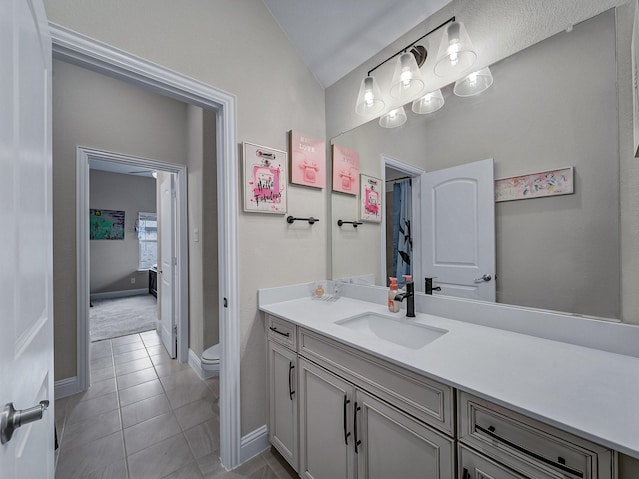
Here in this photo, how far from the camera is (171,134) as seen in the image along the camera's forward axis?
282 centimetres

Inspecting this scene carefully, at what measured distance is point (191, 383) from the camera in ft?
7.98

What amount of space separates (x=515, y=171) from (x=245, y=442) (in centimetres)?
201

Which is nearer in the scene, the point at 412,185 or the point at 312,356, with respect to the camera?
the point at 312,356

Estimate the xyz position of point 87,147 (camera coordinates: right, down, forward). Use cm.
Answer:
(-205, -81, 238)

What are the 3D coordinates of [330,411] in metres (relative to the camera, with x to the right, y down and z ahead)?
(0.05, 0.76, 1.19)

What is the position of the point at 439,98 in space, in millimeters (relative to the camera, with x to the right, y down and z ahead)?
(631, -743, 1412)

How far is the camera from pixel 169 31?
1.34 metres

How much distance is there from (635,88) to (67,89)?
3.54m

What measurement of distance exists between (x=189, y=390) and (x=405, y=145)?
102 inches

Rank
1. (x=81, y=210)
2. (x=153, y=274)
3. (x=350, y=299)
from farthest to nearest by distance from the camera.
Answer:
(x=153, y=274) > (x=81, y=210) > (x=350, y=299)

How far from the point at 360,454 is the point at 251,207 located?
1.31 m

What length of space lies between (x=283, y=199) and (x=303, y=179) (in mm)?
224

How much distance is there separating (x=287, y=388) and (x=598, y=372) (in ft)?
4.15

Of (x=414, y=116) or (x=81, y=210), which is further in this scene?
(x=81, y=210)

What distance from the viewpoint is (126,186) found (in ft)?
19.7

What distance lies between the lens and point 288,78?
6.00 feet

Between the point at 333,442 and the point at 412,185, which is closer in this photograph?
the point at 333,442

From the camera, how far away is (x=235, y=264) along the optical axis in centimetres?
155

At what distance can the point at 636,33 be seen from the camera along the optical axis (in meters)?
0.77

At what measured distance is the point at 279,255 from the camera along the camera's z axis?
176 cm

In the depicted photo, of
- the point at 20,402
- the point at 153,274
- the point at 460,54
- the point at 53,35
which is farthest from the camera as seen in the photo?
the point at 153,274

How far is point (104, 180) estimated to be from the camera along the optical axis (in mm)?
5714
